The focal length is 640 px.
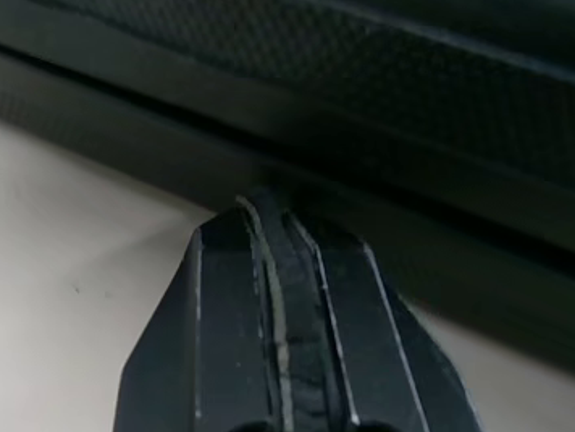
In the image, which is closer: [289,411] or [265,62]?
[289,411]

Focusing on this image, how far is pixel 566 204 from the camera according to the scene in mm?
74

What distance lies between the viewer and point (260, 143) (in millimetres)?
89

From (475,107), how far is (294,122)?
0.073 feet

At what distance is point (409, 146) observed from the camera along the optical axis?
7.6cm

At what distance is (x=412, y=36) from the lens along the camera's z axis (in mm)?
69

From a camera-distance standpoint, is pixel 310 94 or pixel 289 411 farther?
pixel 310 94

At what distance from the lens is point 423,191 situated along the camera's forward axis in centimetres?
8.0

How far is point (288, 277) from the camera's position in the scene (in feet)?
0.227

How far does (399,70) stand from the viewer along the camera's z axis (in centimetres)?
7.2

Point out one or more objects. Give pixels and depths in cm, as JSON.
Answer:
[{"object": "case", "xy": [362, 50], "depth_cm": 7.2}]

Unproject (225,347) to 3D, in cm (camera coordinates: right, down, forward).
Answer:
(-0.6, 1.3, 6.0)

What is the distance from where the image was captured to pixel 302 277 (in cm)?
6.9

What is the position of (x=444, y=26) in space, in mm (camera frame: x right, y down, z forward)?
(16, -19, 68)

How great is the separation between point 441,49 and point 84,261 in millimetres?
75

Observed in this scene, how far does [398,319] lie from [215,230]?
0.025m
